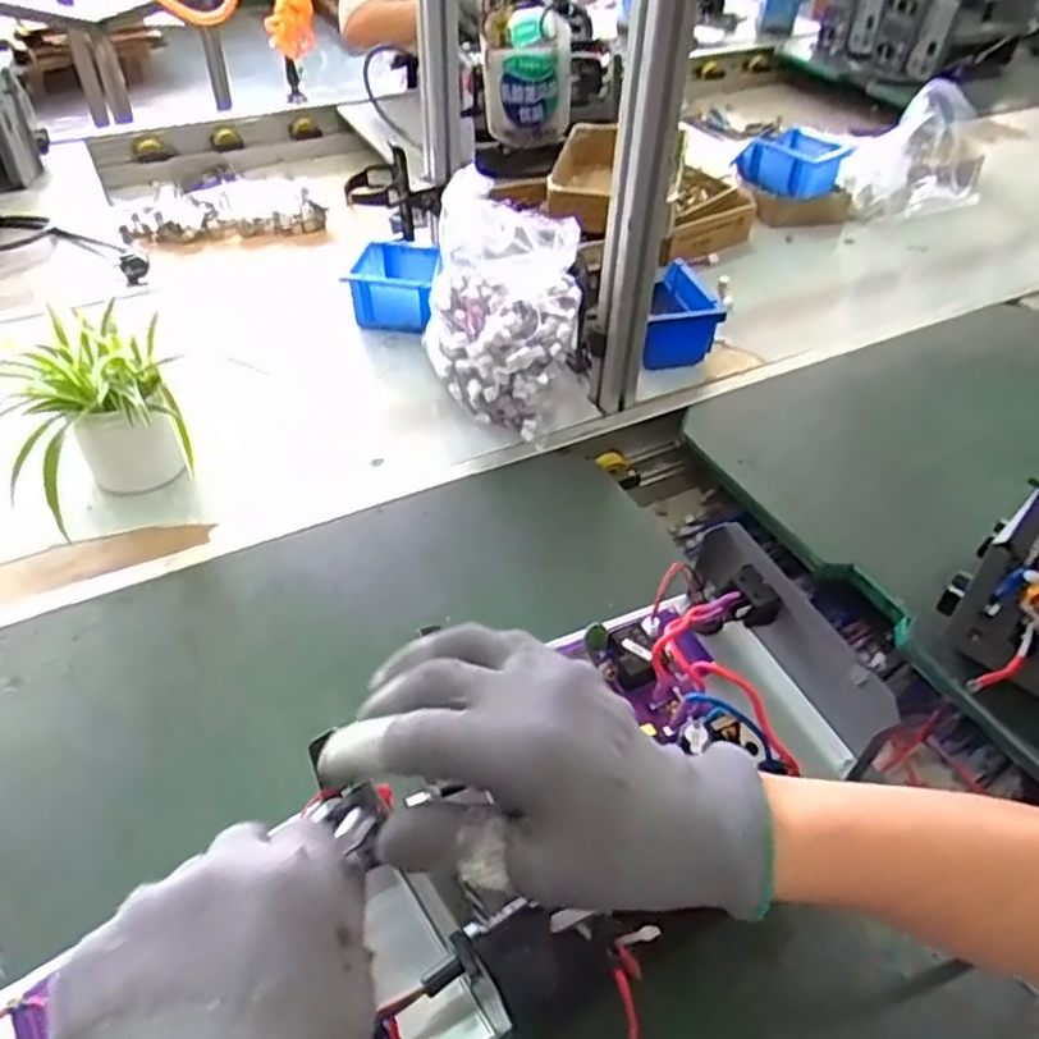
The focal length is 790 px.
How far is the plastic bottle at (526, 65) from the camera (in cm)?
58.1
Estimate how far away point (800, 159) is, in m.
1.211
